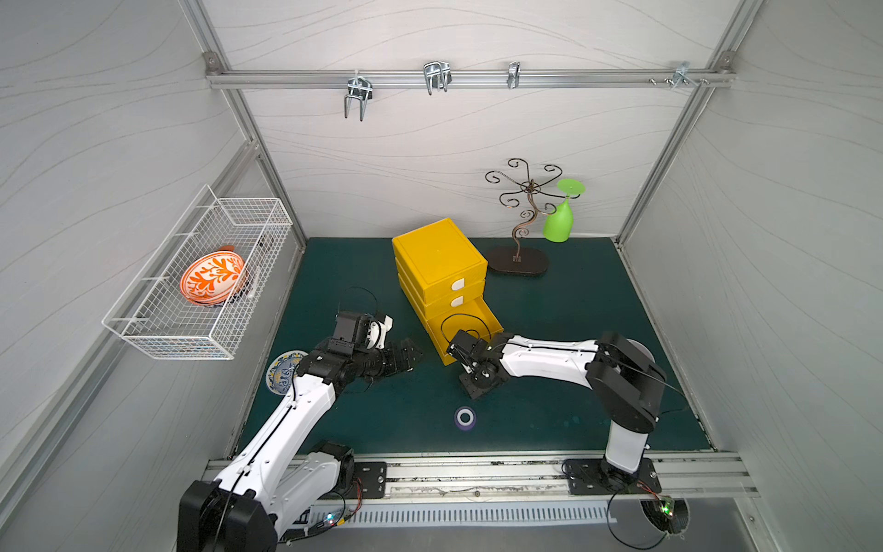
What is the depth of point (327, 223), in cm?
121.7
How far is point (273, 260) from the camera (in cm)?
74.3
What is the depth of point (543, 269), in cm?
113.8
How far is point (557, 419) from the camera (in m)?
0.844
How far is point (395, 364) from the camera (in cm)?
69.4
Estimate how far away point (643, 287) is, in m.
1.166
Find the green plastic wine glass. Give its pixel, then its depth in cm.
(557, 226), 97.6 cm
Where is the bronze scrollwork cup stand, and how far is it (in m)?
(514, 260), 1.158 m
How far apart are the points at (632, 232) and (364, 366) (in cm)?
104.8
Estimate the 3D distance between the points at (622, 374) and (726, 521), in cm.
51.4
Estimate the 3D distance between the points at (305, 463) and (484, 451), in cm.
40.8
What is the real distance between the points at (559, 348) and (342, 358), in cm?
37.3
